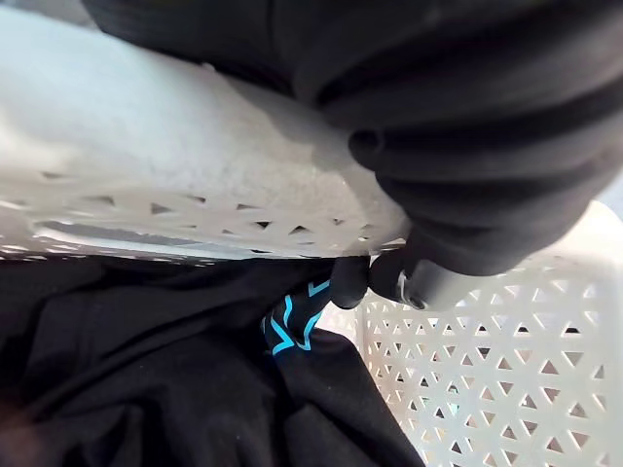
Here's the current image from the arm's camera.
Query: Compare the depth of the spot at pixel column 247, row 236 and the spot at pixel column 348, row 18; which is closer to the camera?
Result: the spot at pixel column 348, row 18
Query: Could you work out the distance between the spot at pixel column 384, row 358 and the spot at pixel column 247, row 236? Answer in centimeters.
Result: 16.9 centimetres
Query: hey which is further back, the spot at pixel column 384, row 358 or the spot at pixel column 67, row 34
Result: the spot at pixel column 384, row 358
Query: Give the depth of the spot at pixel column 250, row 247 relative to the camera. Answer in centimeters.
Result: 10.0 centimetres
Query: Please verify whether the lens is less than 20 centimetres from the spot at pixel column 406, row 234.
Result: yes
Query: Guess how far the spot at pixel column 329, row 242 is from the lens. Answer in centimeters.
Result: 9.4 centimetres
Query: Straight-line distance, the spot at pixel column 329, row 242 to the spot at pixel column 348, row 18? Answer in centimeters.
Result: 6.2 centimetres
